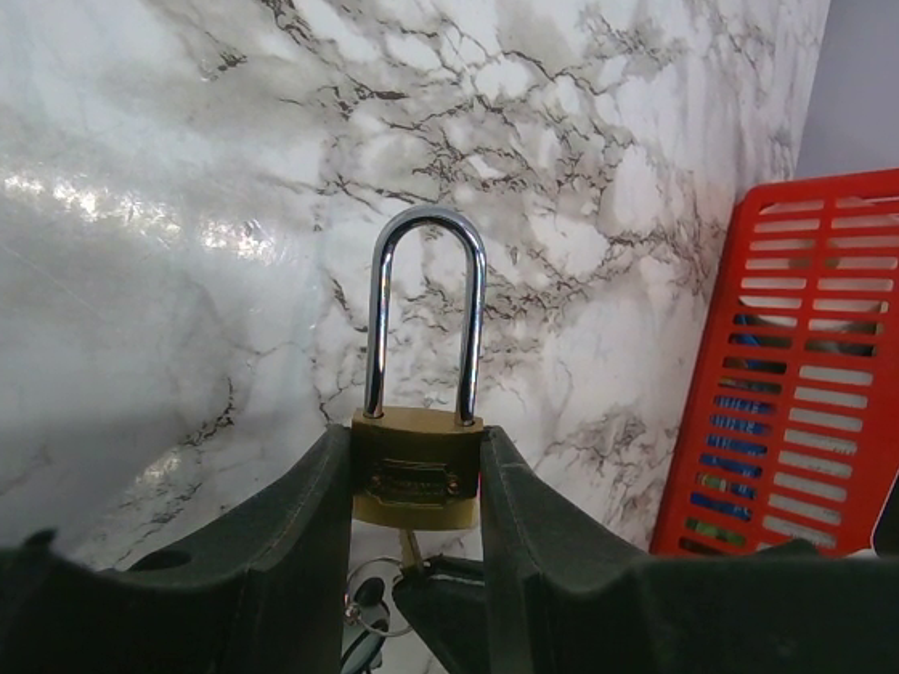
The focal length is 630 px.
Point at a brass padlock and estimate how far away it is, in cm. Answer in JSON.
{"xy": [413, 453], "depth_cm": 14.0}
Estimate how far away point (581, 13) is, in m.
0.255
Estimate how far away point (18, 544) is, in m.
0.122
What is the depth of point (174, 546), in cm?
8.1
